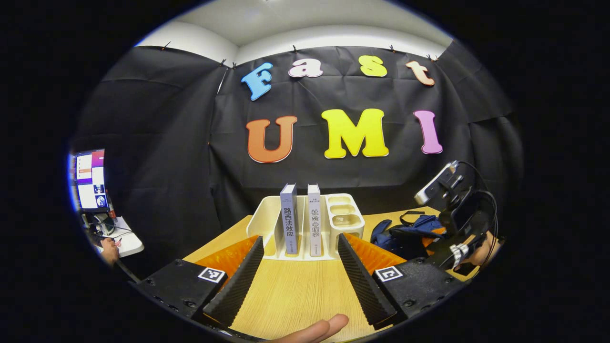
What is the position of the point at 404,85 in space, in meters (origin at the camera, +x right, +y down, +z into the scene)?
(0.645, -0.643, 0.646)

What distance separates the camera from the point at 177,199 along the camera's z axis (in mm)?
606

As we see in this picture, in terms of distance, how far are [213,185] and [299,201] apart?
60.6 cm

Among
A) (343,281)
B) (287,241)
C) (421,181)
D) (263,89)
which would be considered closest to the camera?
(343,281)

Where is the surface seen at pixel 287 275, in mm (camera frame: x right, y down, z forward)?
(-42, 285, 292)

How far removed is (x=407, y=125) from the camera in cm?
66.9

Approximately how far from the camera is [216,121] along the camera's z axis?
80.9 cm

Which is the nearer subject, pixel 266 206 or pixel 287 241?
pixel 287 241

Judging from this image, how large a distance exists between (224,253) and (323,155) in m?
0.737

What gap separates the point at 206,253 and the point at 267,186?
52.4cm

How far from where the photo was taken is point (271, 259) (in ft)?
1.194

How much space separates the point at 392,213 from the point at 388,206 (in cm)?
5.2

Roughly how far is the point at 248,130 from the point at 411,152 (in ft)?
3.064

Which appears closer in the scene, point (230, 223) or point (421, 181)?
point (421, 181)

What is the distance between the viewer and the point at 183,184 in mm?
651

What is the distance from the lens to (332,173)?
2.546ft

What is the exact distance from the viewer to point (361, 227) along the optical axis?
0.359 m

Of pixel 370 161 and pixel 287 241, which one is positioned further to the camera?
pixel 370 161

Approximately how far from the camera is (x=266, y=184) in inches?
32.08

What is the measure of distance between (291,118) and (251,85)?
1.380ft

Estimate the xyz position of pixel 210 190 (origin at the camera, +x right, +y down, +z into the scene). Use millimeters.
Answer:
(-591, 120, 817)

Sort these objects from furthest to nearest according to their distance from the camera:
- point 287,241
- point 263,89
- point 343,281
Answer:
point 263,89 > point 287,241 > point 343,281

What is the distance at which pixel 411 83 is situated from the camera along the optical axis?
62.7 centimetres
